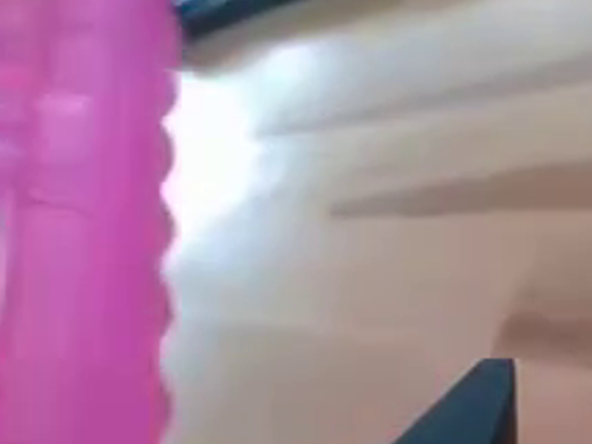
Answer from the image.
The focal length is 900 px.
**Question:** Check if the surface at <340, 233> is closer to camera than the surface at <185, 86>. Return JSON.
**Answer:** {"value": true}

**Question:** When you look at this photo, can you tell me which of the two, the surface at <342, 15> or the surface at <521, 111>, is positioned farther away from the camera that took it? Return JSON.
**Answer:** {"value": "surface at <342, 15>"}

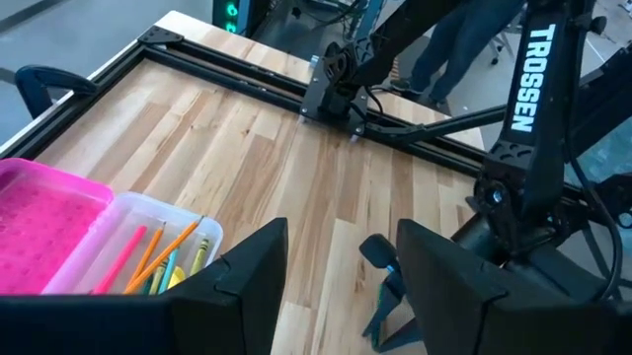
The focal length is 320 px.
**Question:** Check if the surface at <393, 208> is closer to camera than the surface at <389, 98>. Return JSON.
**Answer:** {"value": true}

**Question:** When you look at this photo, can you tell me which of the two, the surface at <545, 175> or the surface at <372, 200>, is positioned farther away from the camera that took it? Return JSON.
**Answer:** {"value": "surface at <372, 200>"}

